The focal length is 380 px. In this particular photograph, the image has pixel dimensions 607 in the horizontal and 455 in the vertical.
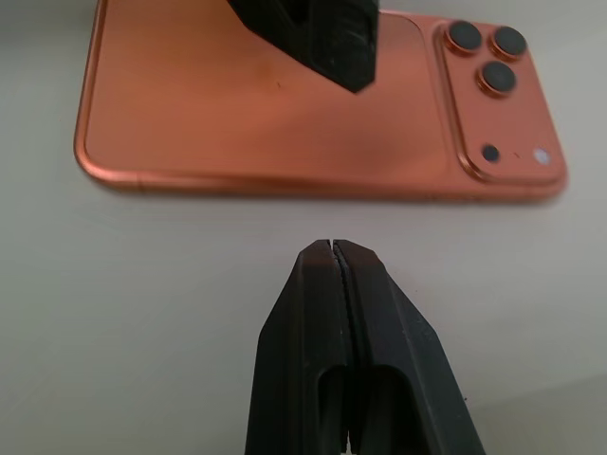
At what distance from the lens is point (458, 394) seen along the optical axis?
0.056m

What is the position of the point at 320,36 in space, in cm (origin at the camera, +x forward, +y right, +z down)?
(8.7, 0.5, -4.5)

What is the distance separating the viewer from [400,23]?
149 millimetres

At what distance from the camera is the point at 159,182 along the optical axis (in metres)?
0.110

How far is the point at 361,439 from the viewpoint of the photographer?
61 millimetres

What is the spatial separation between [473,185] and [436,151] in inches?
0.68

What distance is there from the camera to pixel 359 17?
8.6 cm

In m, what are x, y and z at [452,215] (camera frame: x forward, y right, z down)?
(0.126, 0.052, -0.004)

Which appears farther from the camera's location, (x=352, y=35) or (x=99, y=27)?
(x=99, y=27)

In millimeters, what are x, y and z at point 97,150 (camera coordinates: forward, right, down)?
(110, -60, -23)

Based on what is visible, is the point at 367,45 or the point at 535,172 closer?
the point at 367,45

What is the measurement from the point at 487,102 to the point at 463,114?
0.045 feet

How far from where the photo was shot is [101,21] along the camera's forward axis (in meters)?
0.124

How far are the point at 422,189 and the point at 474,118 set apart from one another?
0.039 metres

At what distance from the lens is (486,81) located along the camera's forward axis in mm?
141

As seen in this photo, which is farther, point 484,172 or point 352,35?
point 484,172

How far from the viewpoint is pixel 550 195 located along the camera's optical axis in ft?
0.447

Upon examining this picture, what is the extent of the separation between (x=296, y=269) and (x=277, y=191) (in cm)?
4.4

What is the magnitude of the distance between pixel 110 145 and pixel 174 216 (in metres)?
0.029

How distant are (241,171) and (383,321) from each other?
6.8cm

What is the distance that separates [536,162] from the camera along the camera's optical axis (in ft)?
0.448
